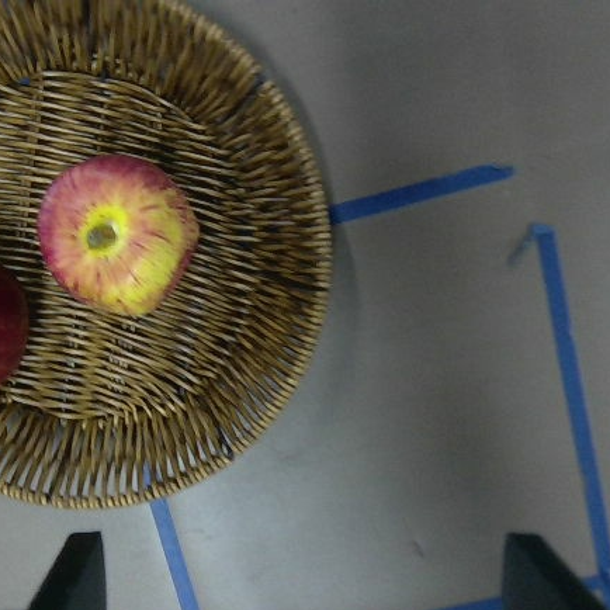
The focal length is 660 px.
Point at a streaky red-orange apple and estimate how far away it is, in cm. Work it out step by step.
Pixel: (117, 225)
Edge pixels: (49, 187), (181, 275)
Span in pixels = sqrt((181 - 49)**2 + (275 - 187)**2) = 159 px
Actual span ~ 6.9 cm
Depth = focal length * actual span / span in pixels = 660 * 6.9 / 159 = 28.6 cm
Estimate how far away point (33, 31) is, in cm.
31.7
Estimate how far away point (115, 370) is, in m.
0.358
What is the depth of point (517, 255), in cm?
34.6
